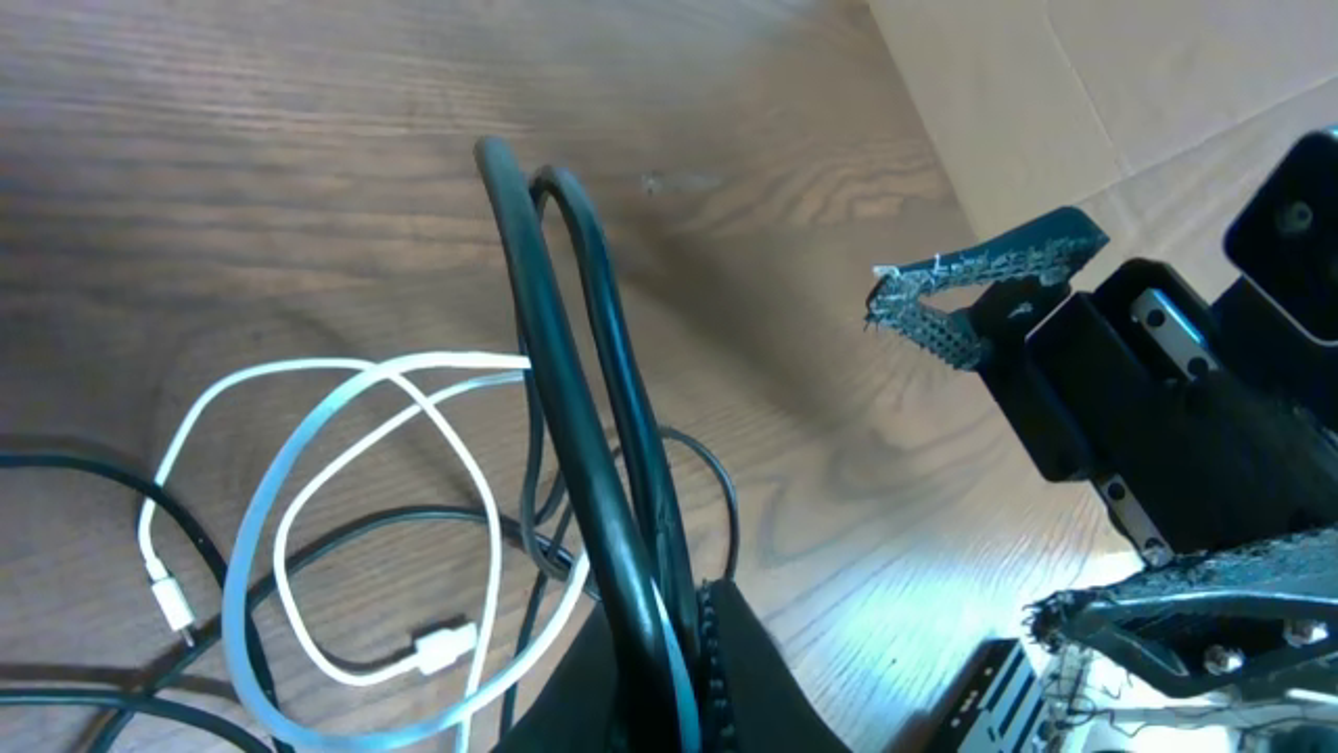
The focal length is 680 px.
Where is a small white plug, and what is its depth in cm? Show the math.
Location: (452, 641)
Endpoints: (416, 659), (477, 633)
Span in pixels = √((477 - 416)² + (659 - 633)²) = 66 px
True span ≈ 2.7 cm
Depth = focal length · true span / span in pixels = 680 · 2.7 / 66 = 27.8 cm
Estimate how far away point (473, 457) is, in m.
0.322
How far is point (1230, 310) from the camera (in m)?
0.195
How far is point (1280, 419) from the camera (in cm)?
17.8
